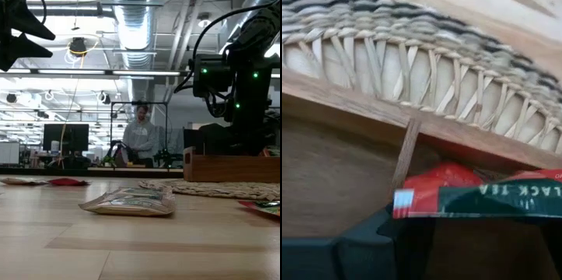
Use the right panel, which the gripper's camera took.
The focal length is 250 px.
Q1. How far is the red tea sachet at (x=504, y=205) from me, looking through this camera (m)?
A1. Around 0.061 metres

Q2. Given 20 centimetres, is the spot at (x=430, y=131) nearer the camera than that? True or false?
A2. True

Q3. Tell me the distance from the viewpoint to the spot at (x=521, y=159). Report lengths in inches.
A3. Around 4.2 inches

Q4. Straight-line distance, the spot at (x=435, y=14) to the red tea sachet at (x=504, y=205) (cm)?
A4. Around 14.0 centimetres

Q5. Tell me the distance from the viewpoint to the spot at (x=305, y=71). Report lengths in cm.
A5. Around 14.7 centimetres

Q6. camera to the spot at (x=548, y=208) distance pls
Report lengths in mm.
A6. Around 60 millimetres

